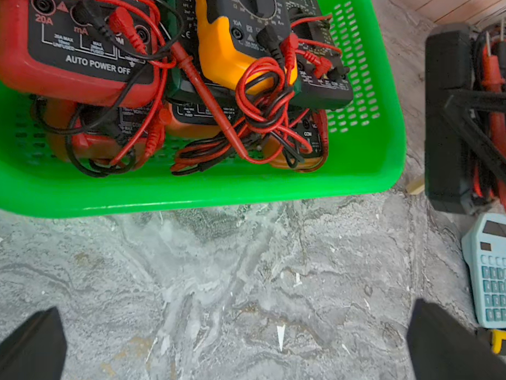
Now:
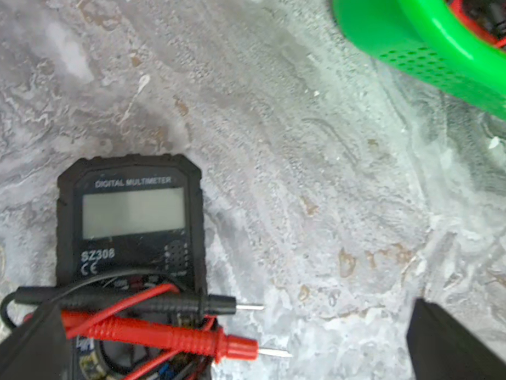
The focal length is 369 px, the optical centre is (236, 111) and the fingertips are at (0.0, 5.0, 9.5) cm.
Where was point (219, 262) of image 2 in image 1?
out of view
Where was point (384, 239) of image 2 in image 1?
[118, 341]
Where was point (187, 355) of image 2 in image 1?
out of view
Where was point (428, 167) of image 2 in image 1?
[149, 248]
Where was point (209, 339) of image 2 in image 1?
out of view
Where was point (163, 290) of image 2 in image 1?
out of view
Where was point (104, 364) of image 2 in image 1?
out of view
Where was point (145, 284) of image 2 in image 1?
out of view
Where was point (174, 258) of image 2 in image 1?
out of view
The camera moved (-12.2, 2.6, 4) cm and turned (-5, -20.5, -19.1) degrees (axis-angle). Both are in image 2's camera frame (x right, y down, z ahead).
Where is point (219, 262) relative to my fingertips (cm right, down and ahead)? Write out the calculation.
Same point in image 1: out of view, so can't triangulate
Depth ~ 20.5 cm
Right of the camera ~ -0.9 cm
Down from the camera ~ 7.9 cm
Offset = (right, down, depth) - fingertips = (-0.9, 7.9, 20.5) - (0.0, 5.0, 9.5) = (-0.9, 2.9, 11.0) cm
Between the fingers? no
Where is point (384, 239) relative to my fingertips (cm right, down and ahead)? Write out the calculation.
Same point in image 1: (118, 341)
Lens distortion: small
Without the rotation = (118, 341) rotated by (5, 20.5, 19.1) degrees = (198, 260)
Parallax in x = 198 - 384 = -186 px
Pixels from centre = 198 - 236 = -38 px
Depth = (focal length * move right - pixels from centre * move ahead) / parallax = (369 * (-12.2) - (-38) * 4) / (-186) = (-4501.8 - (-152)) / (-186) = -4349.8 / (-186) = 23.4 cm
Right of the camera ~ 9.4 cm
Down from the camera ~ 7.6 cm
Offset = (right, down, depth) - fingertips = (9.4, 7.6, 23.4) - (0.0, 5.0, 9.5) = (9.4, 2.6, 13.9) cm
Between the fingers? no
